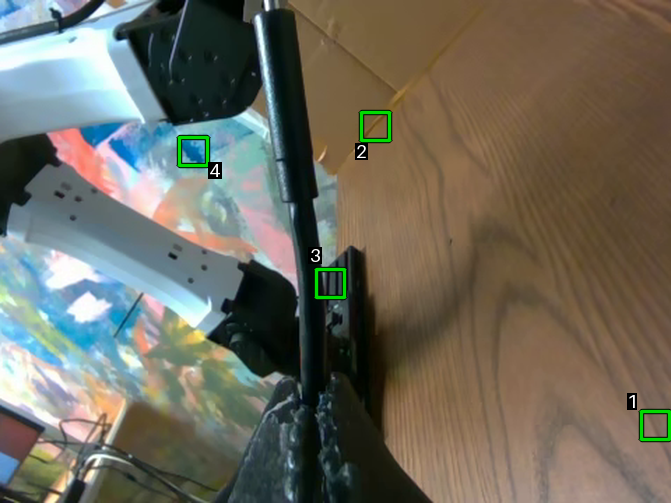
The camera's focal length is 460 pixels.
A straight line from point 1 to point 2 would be 766 mm long.
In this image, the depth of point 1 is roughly 249 mm.
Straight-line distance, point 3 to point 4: 524 mm.
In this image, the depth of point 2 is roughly 927 mm.
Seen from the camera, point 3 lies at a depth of 629 mm.
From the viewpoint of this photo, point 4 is 967 mm away.
